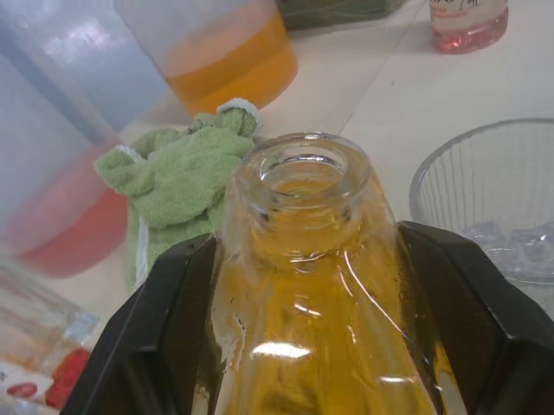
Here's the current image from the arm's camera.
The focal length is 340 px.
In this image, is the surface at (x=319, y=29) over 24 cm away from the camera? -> Yes
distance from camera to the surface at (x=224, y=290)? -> ~9 cm
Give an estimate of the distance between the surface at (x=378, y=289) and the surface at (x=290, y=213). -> ~3 cm
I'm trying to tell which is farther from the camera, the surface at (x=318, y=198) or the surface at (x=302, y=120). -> The surface at (x=302, y=120)
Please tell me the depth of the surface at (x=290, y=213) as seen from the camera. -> ~9 cm
